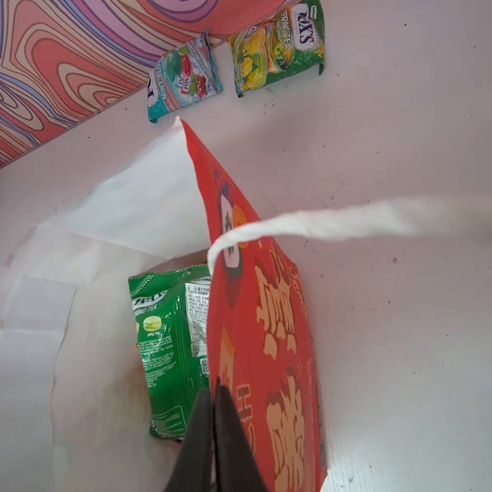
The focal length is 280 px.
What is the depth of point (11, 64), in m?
0.582
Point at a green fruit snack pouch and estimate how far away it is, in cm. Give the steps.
Location: (182, 77)
Edges: (147, 91), (214, 60)
Apparent size = √((214 − 147)² + (91 − 60)²) = 74 px
Real size ≈ 13.4 cm
Distance from the camera = focal length × real size ÷ apparent size = 280 × 13.4 ÷ 74 = 50.7 cm
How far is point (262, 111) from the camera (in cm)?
44.6
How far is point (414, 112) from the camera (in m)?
0.343
